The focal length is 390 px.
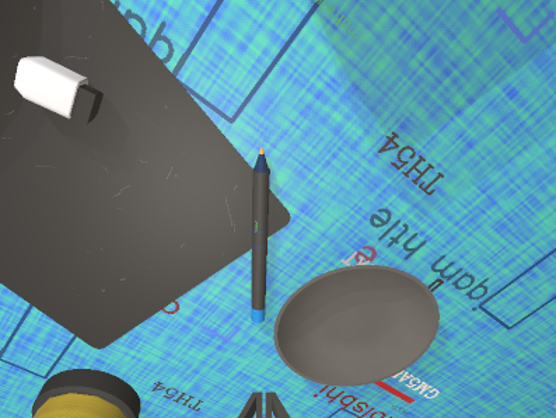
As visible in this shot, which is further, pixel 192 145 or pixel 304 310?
pixel 304 310

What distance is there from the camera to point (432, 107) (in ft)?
0.780

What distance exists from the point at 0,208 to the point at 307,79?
0.215m

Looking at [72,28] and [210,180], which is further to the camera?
[210,180]

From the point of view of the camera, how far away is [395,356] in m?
0.314

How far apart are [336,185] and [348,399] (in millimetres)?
220

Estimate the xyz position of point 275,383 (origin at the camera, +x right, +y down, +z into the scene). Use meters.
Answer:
(-0.003, 0.159, 0.344)

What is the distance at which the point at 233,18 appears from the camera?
20.9cm

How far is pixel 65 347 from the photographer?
309 mm

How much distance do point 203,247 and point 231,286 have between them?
0.041 m

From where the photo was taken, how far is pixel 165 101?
0.225 m

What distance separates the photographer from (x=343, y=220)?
270 millimetres

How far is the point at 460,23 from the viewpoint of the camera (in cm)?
21.8

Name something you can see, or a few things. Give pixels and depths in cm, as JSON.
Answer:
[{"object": "pen", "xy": [259, 236], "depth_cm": 25.9}, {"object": "plug", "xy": [58, 89], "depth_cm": 20.1}, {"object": "bowl", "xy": [356, 326], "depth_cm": 31.1}]

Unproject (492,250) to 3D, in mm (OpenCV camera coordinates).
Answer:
(156, 31, 289)

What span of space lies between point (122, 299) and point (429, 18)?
0.273 meters

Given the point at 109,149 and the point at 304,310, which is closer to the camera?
the point at 109,149

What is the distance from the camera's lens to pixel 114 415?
0.308m
